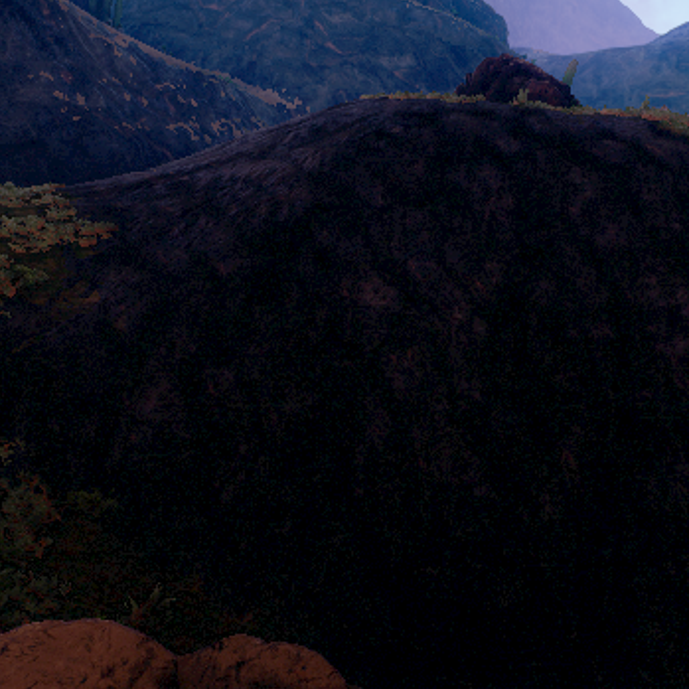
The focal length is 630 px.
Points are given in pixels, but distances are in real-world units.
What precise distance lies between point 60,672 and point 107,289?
28.5 ft

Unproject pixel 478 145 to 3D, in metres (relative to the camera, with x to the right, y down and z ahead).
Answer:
(2.72, -3.79, 12.94)

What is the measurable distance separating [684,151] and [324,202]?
6615 millimetres

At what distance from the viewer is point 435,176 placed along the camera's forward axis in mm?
12573

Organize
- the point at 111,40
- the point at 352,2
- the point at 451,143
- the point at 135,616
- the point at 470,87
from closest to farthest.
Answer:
the point at 135,616 → the point at 451,143 → the point at 470,87 → the point at 111,40 → the point at 352,2

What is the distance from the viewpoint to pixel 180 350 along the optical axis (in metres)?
10.1

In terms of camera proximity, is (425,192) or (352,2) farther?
(352,2)

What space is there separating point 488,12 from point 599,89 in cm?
1309

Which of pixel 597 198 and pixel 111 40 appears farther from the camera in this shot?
pixel 111 40

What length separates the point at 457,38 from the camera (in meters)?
50.9

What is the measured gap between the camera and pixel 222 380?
383 inches

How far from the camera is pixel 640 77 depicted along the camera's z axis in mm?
64358

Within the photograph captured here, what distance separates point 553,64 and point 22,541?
78237mm

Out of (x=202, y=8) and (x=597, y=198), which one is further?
(x=202, y=8)

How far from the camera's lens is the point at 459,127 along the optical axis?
13654mm

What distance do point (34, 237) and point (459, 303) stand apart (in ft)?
25.4

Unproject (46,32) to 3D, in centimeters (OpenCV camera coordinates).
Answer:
(-1140, -1191, 2992)

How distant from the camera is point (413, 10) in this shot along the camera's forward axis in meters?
52.1

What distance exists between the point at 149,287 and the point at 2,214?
164 inches

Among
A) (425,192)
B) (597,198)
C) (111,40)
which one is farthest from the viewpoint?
(111,40)

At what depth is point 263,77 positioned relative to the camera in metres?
48.2

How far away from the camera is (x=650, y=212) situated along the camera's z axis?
10.4 m

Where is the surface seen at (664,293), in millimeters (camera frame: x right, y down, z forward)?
(4986, -796, 9458)
